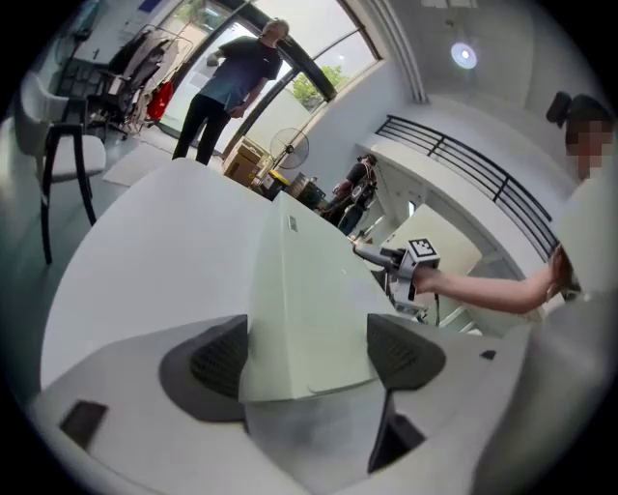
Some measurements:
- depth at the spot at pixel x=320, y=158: 306.3 cm
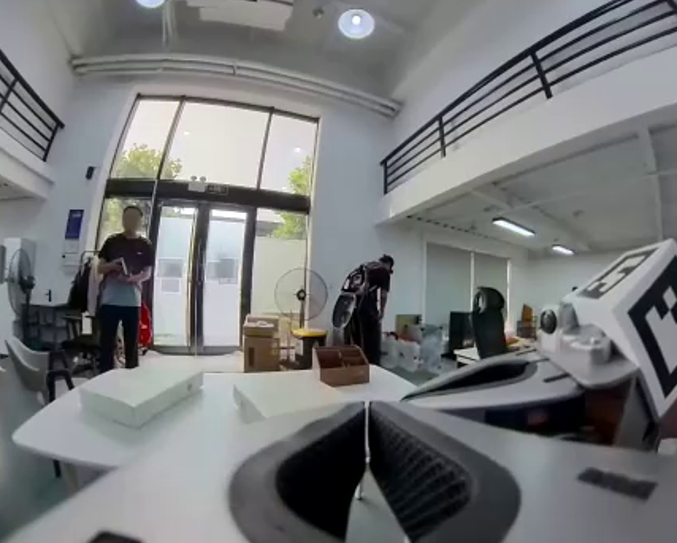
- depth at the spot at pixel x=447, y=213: 393.6 cm
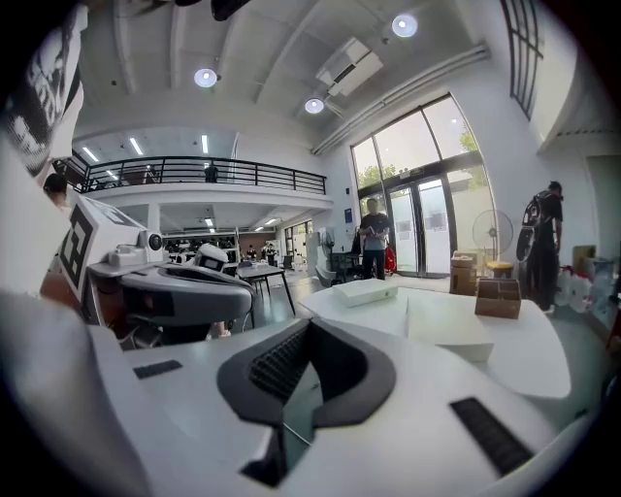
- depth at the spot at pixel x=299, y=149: 487.8 cm
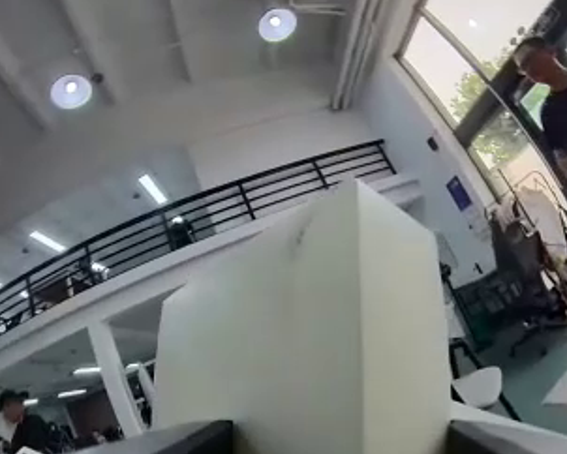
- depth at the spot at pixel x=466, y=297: 340.4 cm
